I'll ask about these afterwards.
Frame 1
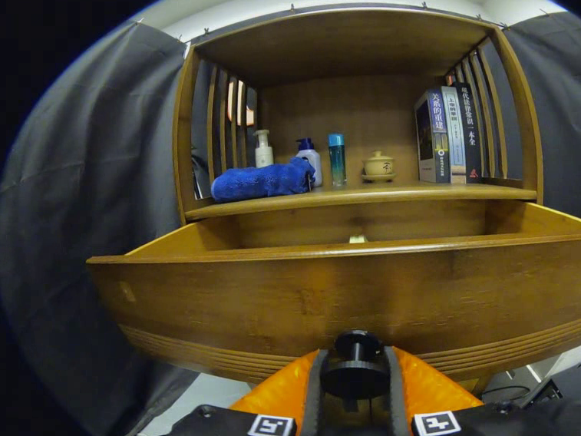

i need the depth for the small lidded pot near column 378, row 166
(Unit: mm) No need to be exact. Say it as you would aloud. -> Five hundred ninety-two millimetres.
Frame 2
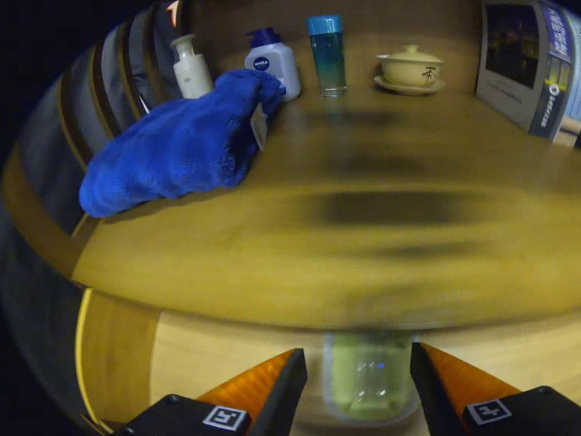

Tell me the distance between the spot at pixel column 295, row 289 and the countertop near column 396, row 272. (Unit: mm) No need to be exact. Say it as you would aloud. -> Forty-nine millimetres.
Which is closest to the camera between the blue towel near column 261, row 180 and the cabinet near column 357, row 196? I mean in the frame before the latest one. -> The cabinet.
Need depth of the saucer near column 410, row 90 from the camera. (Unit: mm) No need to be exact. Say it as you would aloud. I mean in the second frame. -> Two hundred fifty-seven millimetres.
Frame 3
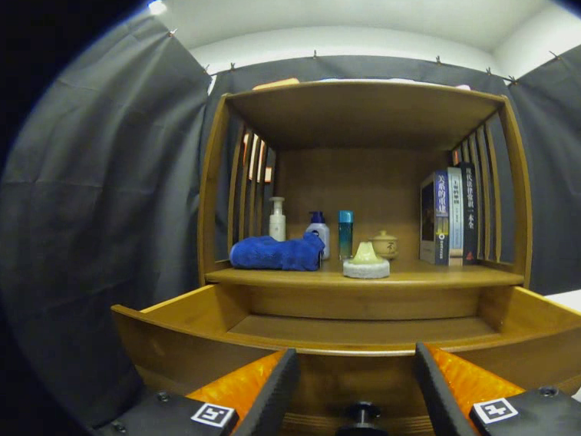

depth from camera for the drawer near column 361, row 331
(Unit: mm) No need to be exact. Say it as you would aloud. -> Four hundred twelve millimetres.
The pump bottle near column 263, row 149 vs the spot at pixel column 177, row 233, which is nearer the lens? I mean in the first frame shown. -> The spot at pixel column 177, row 233.
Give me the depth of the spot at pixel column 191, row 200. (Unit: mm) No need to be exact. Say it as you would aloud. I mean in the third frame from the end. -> Four hundred twenty-nine millimetres.
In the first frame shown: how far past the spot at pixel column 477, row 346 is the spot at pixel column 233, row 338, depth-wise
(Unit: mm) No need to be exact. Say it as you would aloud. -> Fifty-one millimetres.
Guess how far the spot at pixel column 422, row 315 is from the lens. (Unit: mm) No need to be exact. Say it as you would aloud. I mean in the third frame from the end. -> One hundred twenty-eight millimetres.
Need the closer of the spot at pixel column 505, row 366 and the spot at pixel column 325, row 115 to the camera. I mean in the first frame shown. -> The spot at pixel column 505, row 366.
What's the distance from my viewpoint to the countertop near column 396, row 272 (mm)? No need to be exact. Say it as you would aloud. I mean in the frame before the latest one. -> One hundred five millimetres.
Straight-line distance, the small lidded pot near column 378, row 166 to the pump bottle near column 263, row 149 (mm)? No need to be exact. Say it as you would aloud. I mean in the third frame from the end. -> Three hundred eight millimetres.
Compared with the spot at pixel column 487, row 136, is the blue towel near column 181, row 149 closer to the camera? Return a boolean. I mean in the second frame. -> True
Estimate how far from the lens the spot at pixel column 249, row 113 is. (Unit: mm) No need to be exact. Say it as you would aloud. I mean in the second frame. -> One hundred sixty-eight millimetres.
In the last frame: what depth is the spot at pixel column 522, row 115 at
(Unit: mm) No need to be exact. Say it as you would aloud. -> Nine hundred thirty-nine millimetres.
